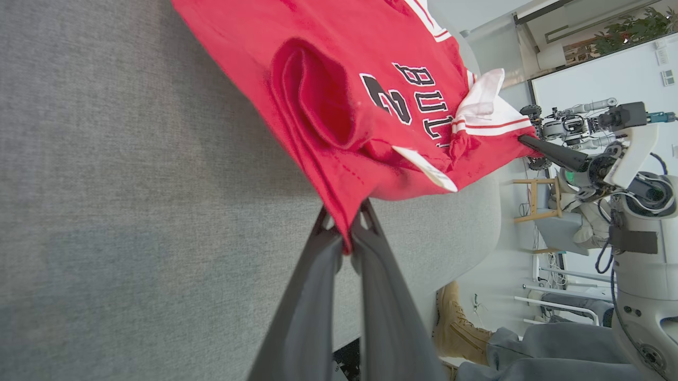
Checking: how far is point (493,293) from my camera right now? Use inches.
59.0 in
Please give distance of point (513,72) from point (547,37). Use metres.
1.206 m
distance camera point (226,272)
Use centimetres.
15.4 cm
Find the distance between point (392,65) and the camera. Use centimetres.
28.0 cm
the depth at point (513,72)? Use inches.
113.5 in
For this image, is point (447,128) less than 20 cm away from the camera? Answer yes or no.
no
